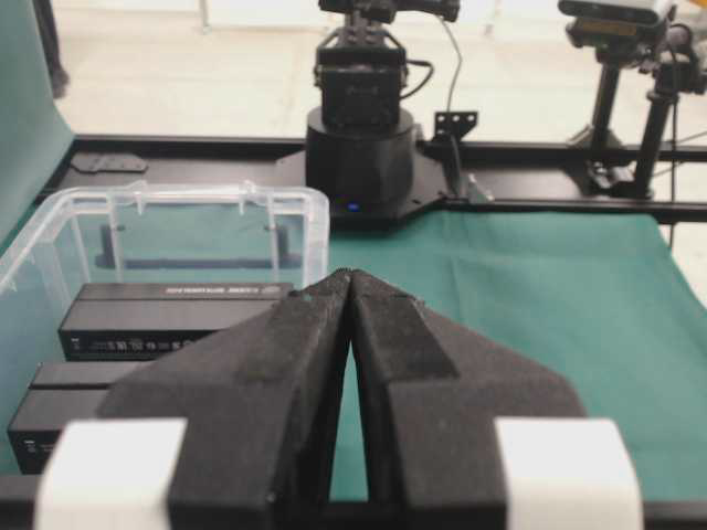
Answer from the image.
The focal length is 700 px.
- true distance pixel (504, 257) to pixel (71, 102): 304.6 centimeters.
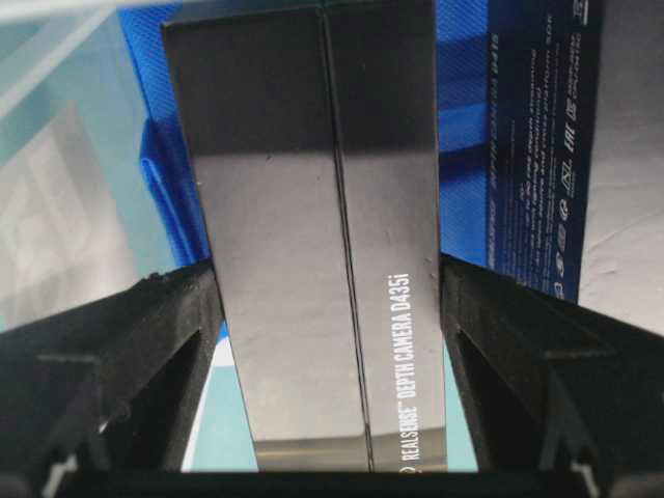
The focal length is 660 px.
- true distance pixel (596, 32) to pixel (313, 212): 6.4 centimeters.
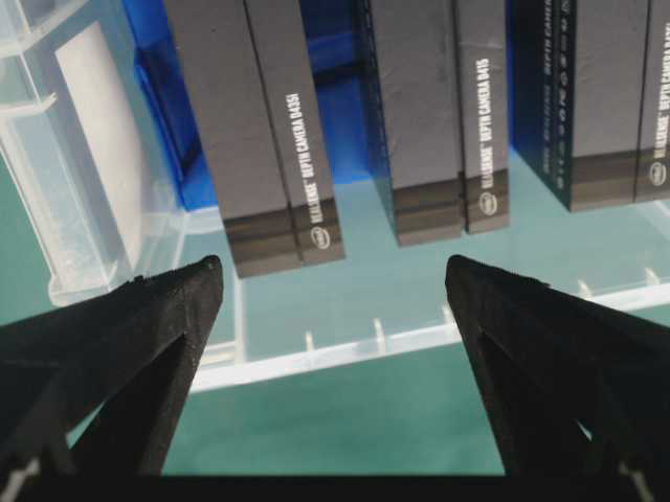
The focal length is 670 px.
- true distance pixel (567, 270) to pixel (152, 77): 22.5 centimeters.
